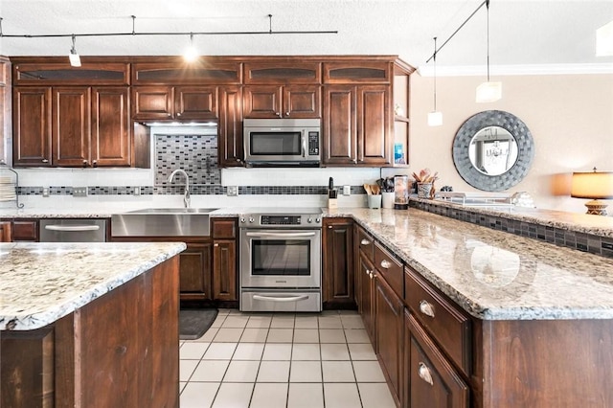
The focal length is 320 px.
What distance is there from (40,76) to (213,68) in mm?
1721

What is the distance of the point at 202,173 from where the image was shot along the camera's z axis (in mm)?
3549

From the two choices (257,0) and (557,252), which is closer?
(557,252)

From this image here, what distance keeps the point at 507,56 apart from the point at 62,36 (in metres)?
4.18

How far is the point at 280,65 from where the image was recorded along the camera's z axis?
10.6 ft

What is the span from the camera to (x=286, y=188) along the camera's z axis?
3.57 metres

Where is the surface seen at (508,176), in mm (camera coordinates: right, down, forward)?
(2229, -302, 3564)

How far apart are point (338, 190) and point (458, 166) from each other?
136 centimetres

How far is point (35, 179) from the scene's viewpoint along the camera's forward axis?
352 centimetres

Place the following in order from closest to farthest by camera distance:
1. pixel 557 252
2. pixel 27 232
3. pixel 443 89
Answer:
pixel 557 252, pixel 27 232, pixel 443 89

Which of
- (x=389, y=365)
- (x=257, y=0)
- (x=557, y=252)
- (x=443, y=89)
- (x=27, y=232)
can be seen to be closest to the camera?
(x=557, y=252)

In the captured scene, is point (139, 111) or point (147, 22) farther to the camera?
point (139, 111)

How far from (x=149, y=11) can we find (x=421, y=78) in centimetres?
273

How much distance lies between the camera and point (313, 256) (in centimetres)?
288

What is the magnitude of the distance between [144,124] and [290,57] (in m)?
1.68

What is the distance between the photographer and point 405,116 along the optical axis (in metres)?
3.55

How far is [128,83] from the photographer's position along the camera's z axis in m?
3.21

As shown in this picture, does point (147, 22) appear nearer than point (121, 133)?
Yes

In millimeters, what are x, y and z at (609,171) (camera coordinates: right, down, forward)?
(3282, -347, 3490)

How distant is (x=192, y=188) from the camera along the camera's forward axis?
11.6ft

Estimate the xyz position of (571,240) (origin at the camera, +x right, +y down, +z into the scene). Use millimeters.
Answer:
(1118, 156, 1360)

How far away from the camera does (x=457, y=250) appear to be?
1317 millimetres

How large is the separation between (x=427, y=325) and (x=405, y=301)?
251mm
